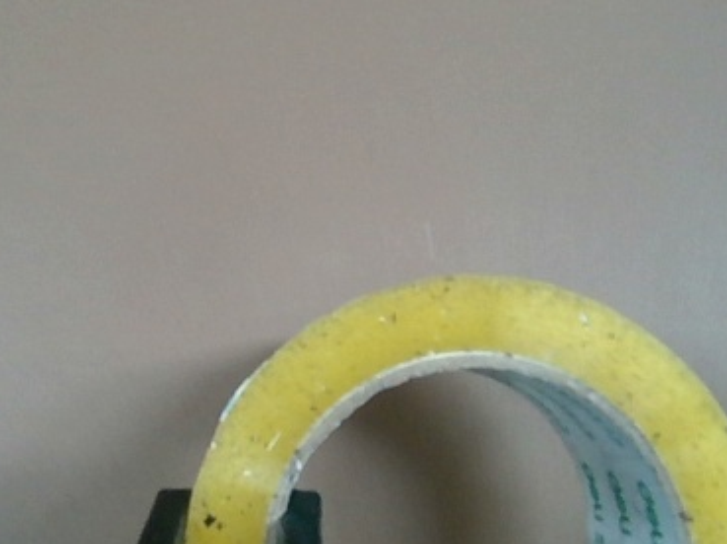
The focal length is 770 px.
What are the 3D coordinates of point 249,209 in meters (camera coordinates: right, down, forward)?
(-0.038, -0.020, 0.247)

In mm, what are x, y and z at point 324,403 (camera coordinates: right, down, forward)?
(-7, 23, 135)

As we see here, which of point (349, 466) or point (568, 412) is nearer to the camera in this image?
point (568, 412)

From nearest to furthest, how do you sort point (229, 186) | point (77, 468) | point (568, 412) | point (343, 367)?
point (343, 367) → point (568, 412) → point (77, 468) → point (229, 186)

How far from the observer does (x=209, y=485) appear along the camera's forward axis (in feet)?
0.436

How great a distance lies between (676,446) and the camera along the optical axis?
13.9 centimetres

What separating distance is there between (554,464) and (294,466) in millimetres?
136

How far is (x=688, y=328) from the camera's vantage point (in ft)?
0.861

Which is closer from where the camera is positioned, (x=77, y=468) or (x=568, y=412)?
(x=568, y=412)

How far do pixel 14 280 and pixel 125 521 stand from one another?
0.082 m

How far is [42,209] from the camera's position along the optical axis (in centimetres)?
23.6

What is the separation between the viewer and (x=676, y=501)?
138 mm

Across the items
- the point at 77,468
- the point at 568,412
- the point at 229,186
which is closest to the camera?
the point at 568,412

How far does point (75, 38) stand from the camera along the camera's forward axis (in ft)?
0.817

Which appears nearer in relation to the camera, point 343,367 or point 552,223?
point 343,367

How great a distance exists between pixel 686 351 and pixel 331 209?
4.92 inches

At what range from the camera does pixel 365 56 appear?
26.4 cm

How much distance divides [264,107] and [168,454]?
11.7 centimetres

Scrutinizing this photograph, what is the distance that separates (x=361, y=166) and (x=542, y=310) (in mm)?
126

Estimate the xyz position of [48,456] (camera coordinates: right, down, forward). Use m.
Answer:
(-0.096, 0.056, 0.222)

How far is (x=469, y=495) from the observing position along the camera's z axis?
0.241m

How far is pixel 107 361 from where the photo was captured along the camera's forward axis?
0.230 metres

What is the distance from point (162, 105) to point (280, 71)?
4.2cm
